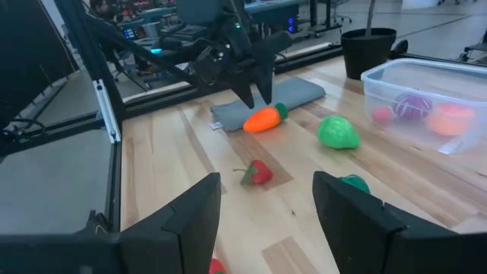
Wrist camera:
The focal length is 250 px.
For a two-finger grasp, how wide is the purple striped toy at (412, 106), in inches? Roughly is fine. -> around 2 inches
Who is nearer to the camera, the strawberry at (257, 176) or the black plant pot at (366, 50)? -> the strawberry
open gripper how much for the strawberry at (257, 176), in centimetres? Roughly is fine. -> around 4 centimetres
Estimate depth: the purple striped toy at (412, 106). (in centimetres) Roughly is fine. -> around 34 centimetres
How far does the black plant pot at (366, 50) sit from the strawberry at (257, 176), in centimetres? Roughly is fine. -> around 42 centimetres
